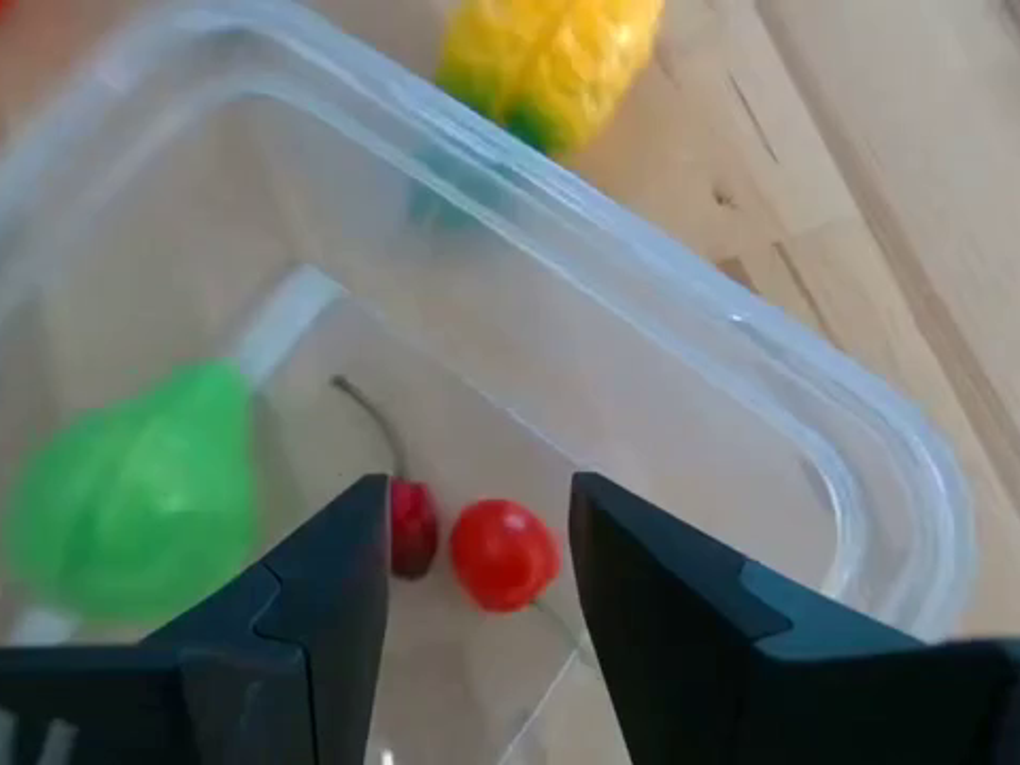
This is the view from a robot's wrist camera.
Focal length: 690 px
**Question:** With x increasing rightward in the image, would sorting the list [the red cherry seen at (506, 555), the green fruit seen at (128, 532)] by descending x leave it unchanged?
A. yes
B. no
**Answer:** A.

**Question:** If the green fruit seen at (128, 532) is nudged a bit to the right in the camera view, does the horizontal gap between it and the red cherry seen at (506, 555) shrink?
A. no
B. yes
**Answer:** B.

